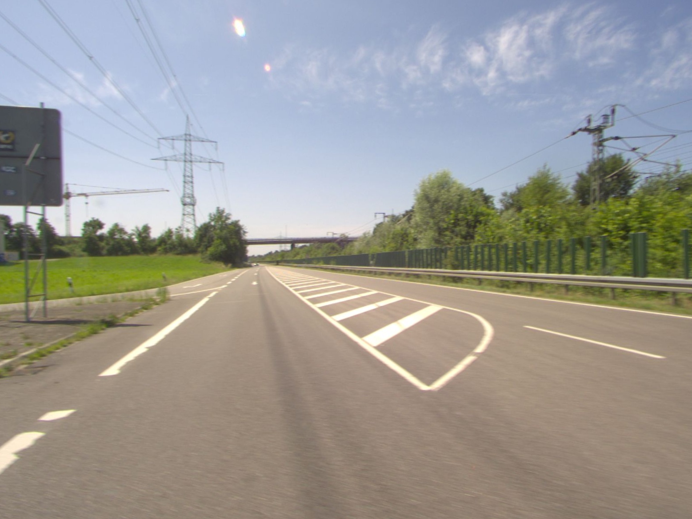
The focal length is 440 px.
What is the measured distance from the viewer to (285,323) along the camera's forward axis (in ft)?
34.6

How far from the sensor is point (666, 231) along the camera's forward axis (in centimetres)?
1408

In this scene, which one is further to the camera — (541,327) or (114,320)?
(114,320)

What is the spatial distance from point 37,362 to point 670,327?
11.1 metres

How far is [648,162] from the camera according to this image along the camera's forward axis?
982 inches

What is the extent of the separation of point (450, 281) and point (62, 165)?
1808 centimetres

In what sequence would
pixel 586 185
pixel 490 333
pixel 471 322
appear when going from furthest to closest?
1. pixel 586 185
2. pixel 471 322
3. pixel 490 333

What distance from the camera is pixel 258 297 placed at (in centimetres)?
1870

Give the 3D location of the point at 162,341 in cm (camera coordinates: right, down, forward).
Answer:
(-351, 153, 857)

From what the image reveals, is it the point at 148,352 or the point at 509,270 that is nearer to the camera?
the point at 148,352

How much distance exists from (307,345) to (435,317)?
396cm

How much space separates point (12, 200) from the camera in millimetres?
12154

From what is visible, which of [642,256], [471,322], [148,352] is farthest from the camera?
[642,256]

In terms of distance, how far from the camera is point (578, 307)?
11462mm

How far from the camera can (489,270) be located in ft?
64.0

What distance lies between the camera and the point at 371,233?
5207cm

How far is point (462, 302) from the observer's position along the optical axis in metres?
13.8

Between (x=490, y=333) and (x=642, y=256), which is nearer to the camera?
(x=490, y=333)

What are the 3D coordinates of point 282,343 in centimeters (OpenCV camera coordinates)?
(-115, 148, 808)

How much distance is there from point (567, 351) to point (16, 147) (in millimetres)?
14199

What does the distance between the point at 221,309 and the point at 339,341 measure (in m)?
7.45

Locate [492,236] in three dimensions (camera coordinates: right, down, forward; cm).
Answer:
(816, -121, 2384)

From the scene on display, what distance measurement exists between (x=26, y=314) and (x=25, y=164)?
155 inches
